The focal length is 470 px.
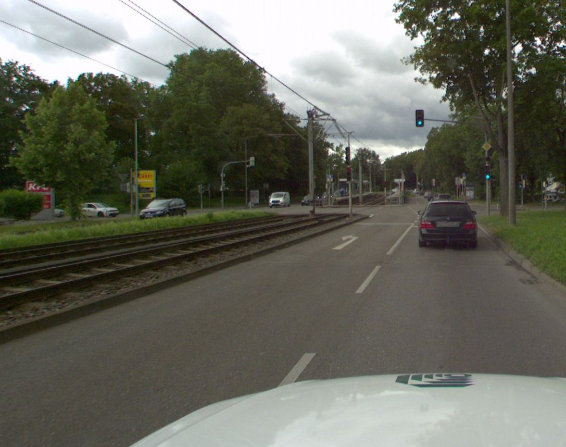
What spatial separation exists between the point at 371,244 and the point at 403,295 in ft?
24.3

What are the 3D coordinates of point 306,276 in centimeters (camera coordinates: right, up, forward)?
(54, -102, 951)

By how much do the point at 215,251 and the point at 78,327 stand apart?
674 cm

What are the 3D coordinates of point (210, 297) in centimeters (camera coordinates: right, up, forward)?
(-100, -113, 806)

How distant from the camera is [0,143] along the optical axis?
202 ft

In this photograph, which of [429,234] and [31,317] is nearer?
[31,317]

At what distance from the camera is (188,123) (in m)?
69.9

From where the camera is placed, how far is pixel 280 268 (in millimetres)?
10568

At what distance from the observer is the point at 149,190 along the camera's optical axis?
61.7 m

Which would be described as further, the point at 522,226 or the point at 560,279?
the point at 522,226

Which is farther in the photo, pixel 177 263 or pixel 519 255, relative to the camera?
pixel 177 263

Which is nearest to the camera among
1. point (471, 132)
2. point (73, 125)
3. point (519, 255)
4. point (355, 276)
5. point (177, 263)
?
point (355, 276)

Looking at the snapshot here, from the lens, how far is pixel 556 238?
995 cm

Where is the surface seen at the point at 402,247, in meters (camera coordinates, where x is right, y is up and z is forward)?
(3.57, -0.74, 13.69)

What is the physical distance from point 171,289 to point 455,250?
7588mm

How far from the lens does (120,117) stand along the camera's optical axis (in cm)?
8789

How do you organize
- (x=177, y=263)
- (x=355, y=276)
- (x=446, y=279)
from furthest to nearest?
(x=177, y=263) > (x=355, y=276) > (x=446, y=279)

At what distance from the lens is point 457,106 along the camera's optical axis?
23.3 meters

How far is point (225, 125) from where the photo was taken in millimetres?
82307

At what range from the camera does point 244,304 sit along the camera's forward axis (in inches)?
288

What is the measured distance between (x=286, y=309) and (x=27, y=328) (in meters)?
2.80

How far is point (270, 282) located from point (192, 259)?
138 inches

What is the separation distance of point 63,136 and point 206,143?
3448 cm
